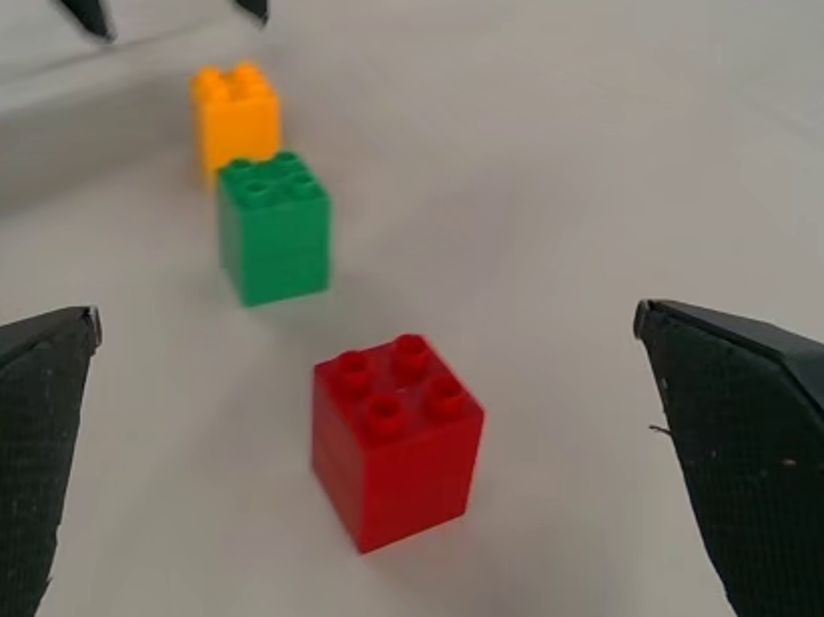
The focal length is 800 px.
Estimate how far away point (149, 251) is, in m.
0.301
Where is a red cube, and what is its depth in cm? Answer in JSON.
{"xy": [395, 439], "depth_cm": 17.7}
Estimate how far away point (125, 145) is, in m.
0.362
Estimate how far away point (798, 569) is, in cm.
7.0
